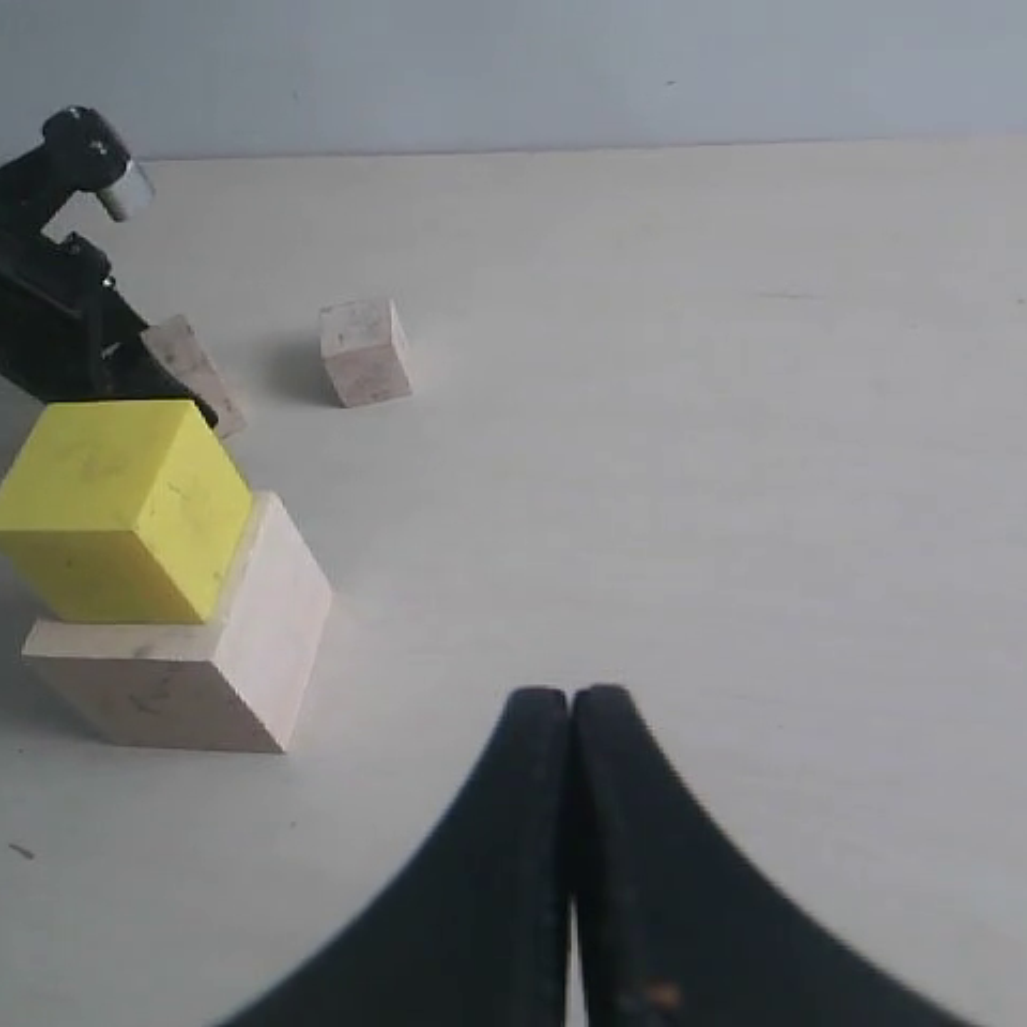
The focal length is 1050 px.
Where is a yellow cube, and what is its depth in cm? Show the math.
Location: (120, 508)
Edge pixels: (114, 622), (118, 401)
Apparent span = √((118 - 114)² + (622 - 401)²) = 221 px
True span ≈ 8.4 cm
Distance = focal length · true span / apparent span = 1050 · 8.4 / 221 = 39.9 cm
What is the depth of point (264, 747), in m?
0.448
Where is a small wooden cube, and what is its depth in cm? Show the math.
Location: (362, 332)
Edge pixels: (353, 301), (375, 401)
Apparent span = √((375 - 353)² + (401 - 301)²) = 102 px
True span ≈ 5.5 cm
Distance = focal length · true span / apparent span = 1050 · 5.5 / 102 = 56.6 cm
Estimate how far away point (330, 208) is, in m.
0.704
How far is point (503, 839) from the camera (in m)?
0.084
